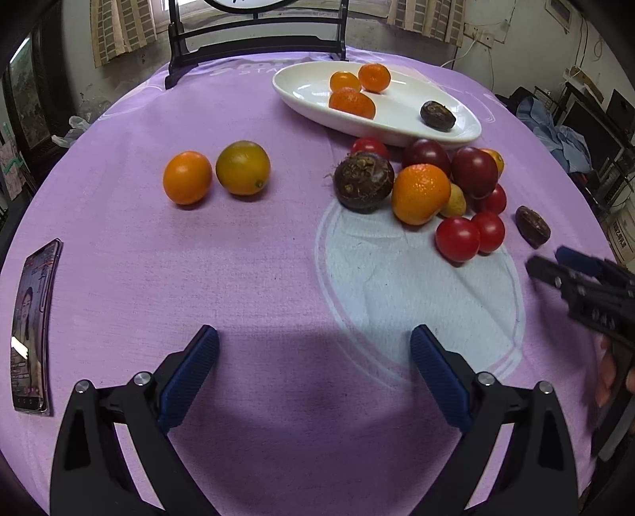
how far away is the spot at pixel (312, 260) from the camera in this shot
A. 2.0 inches
B. 5.5 inches
C. 9.3 inches
D. 3.3 inches
Answer: B
Is the spot at pixel (203, 442) nearer to the camera than the spot at pixel (414, 154), or the other way round?
A. the spot at pixel (203, 442)
B. the spot at pixel (414, 154)
Answer: A
does the spot at pixel (418, 93) sit closer to the lens than the spot at pixel (158, 153) does
A. No
B. Yes
Answer: A
Check if the spot at pixel (373, 144) is closer to camera than the spot at pixel (426, 345).
A. Yes
B. No
Answer: B
distance from the spot at pixel (418, 93) to the spot at pixel (312, 260)?
A. 39.2 inches
B. 7.5 inches
C. 22.6 inches
D. 13.1 inches
Answer: D
